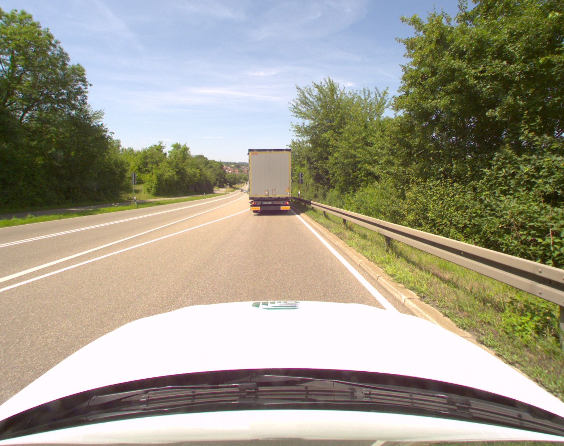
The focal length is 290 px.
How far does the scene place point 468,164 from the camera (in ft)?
25.6

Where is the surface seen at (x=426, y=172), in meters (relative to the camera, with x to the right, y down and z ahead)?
(4.71, -1.65, 9.65)

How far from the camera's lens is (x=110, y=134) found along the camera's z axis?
33.0m

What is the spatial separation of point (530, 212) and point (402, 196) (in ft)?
19.5

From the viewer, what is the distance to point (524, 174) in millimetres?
6089

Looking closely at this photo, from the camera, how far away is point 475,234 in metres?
6.69

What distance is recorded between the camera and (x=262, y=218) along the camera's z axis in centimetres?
1565

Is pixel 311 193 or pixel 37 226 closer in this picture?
pixel 37 226

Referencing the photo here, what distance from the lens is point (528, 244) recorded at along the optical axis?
18.7 feet

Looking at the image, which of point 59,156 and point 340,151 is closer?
point 340,151

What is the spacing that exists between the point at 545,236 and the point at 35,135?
39105 mm

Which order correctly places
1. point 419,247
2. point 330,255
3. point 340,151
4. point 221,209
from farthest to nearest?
point 221,209 → point 340,151 → point 330,255 → point 419,247

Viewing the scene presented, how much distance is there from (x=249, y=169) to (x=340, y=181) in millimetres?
7633

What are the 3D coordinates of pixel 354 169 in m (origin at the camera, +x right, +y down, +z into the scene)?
(4.95, -3.66, 20.05)

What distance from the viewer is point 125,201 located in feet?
129

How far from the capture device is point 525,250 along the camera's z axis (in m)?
5.69

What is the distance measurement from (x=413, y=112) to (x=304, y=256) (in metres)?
5.54

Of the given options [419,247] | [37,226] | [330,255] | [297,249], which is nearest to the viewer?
[419,247]

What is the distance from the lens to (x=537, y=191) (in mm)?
5761

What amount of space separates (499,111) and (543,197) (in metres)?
2.05

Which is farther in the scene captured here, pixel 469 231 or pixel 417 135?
pixel 417 135

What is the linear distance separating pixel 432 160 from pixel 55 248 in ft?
39.0

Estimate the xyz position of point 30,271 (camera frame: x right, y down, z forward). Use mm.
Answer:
(-4892, 919, 5681)
